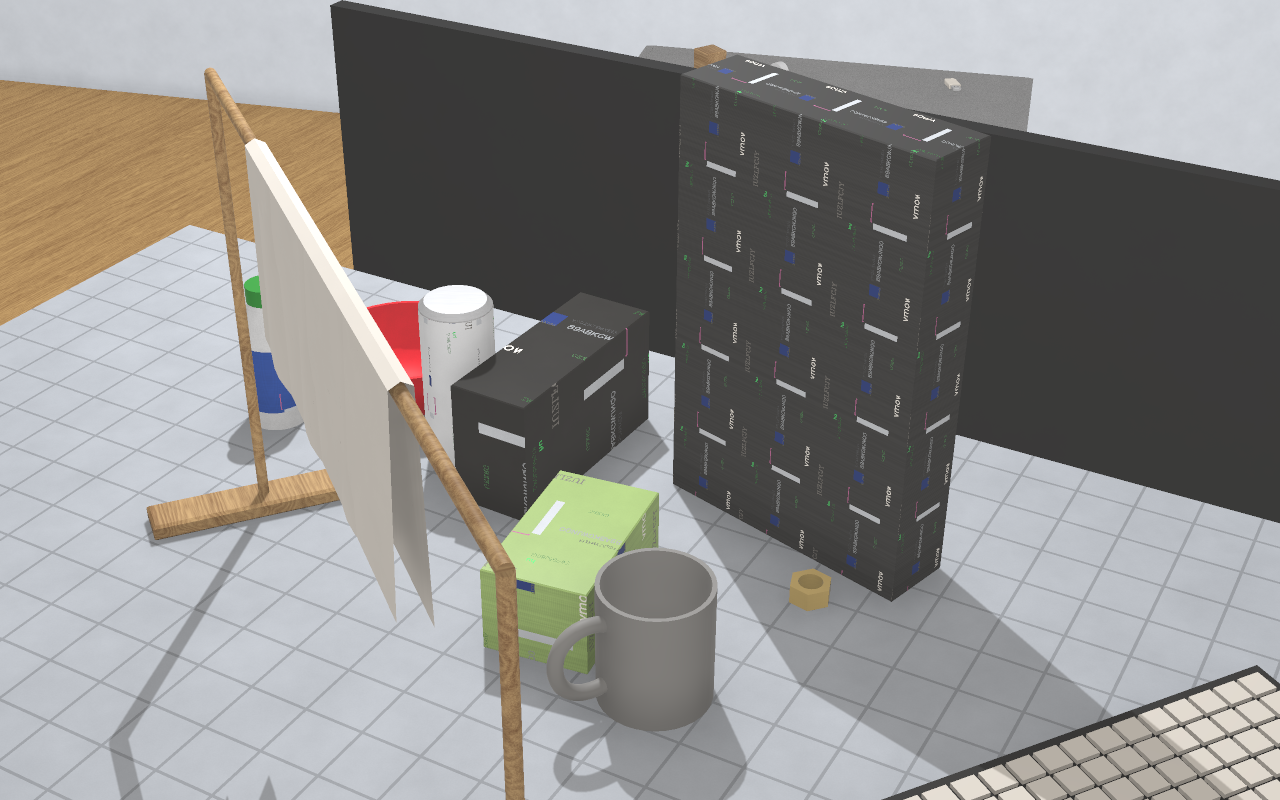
**Verify: the mug @ (x=647, y=652) has smaller depth from the camera than the spot at (x=317, y=364).**
No

**Verify: the spot at (x=651, y=443) has smaller depth from the camera than the nut @ (x=810, y=589).**
No

**Verify: the box @ (x=823, y=314) has smaller depth from the camera than the spot at (x=268, y=369).**
Yes

**Verify: the spot at (x=817, y=162) has smaller depth from the camera than the spot at (x=470, y=477).**
Yes

**Looking at this photo, what's the depth of the spot at (x=862, y=549), in millimetres?**
About 1119 millimeters

**How far is the spot at (x=803, y=742) from me, looking through this camera, in millimetres?**
About 1002 millimeters

**So how far is the spot at (x=268, y=369) from the nut @ (x=810, y=589), in millimetres?**
About 448 millimeters

